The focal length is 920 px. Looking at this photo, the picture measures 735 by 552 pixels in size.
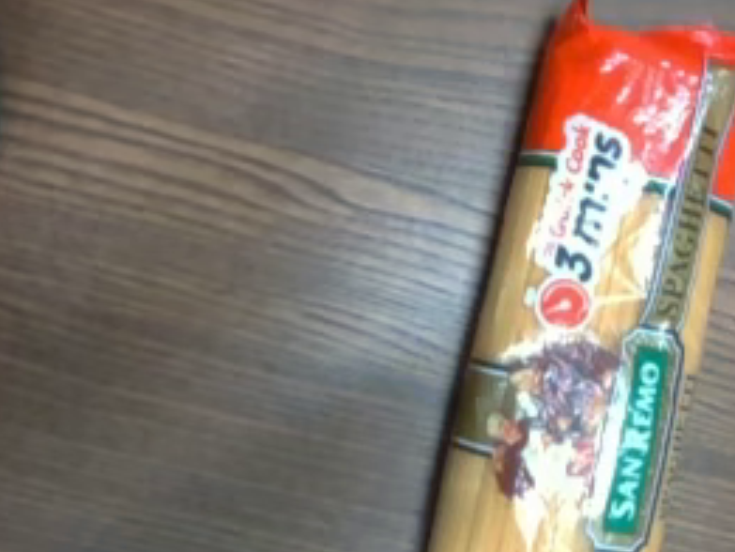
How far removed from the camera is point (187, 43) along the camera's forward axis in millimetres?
345

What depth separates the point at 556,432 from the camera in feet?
1.020

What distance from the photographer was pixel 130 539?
0.341 metres

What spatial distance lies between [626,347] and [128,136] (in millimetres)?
193

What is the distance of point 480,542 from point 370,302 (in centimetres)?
9.5

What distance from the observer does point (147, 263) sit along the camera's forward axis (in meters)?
0.343

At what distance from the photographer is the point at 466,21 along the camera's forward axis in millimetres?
348

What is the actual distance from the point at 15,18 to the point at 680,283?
0.252 metres

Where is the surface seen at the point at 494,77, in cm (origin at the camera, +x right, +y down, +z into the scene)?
(4.9, -7.6, 34.7)

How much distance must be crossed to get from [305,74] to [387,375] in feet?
0.378

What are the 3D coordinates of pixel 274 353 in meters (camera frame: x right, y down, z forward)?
(-0.033, 0.028, 0.343)

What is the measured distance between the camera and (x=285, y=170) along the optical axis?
0.345 meters

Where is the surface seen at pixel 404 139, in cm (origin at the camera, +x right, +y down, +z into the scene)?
(1.5, -5.1, 34.6)

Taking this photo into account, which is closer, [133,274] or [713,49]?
[713,49]

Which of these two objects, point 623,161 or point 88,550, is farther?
point 88,550

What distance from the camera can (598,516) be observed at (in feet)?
1.017

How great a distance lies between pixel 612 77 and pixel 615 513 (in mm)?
153

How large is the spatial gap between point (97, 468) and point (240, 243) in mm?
95

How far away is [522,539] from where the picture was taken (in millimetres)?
311

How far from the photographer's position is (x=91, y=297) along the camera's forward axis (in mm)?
343

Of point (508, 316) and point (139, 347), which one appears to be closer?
point (508, 316)
